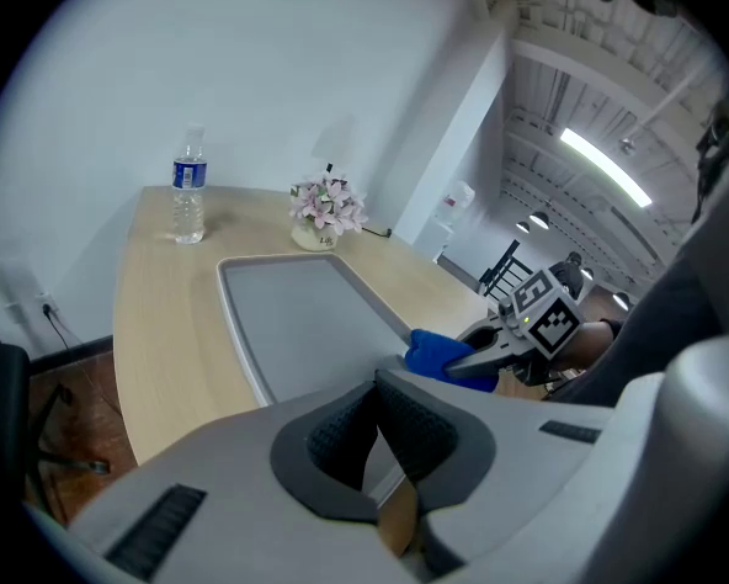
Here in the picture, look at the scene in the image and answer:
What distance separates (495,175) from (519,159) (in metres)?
0.65

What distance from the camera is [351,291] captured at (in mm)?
386

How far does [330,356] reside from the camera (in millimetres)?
251

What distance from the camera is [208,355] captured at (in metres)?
0.19

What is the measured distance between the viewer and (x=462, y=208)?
1630 mm

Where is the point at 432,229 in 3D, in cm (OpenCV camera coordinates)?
(71.6, -65.3, 180.6)

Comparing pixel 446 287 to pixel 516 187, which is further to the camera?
pixel 516 187

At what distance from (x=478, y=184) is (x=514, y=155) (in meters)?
1.36

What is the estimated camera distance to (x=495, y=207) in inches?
156.09

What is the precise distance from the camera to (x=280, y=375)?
202mm

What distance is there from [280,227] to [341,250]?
0.20 metres

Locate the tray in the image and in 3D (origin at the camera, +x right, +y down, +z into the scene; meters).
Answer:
[302,319], at (-0.096, 0.043, 0.279)

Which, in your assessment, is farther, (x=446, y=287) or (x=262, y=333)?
(x=446, y=287)

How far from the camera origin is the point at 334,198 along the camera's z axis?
0.38 m

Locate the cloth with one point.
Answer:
(441, 354)

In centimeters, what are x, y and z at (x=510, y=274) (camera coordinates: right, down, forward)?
(307.1, -35.1, 326.4)

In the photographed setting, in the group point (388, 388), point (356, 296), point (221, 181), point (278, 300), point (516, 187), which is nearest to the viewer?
point (388, 388)

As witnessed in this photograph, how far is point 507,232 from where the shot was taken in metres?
3.97

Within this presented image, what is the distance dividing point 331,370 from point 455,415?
202 mm
